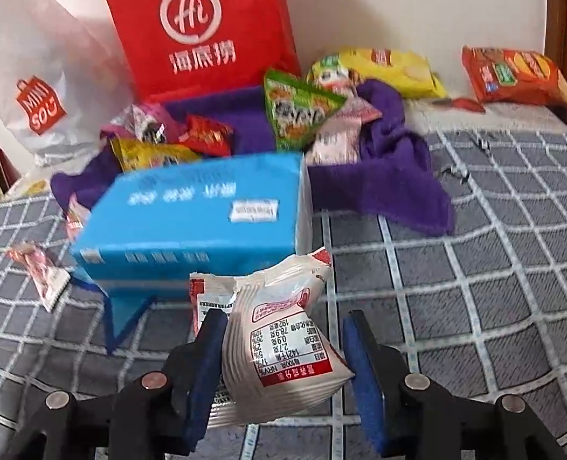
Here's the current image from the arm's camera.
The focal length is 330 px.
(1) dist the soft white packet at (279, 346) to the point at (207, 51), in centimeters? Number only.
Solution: 39.5
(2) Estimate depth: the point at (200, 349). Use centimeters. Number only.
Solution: 9.2
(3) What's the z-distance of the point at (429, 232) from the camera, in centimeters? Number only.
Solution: 22.3
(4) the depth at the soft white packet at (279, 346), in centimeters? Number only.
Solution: 10.8
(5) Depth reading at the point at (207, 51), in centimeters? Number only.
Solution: 37.8
